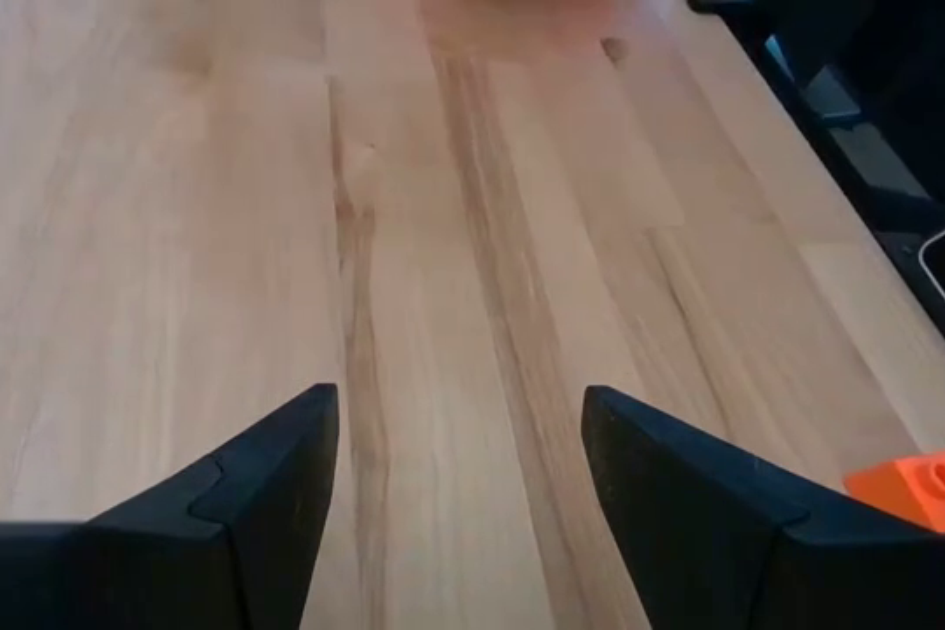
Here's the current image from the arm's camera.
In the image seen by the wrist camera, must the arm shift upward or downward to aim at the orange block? down
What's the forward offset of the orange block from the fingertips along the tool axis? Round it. approx. 3 cm
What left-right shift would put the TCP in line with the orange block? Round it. right by 13 cm
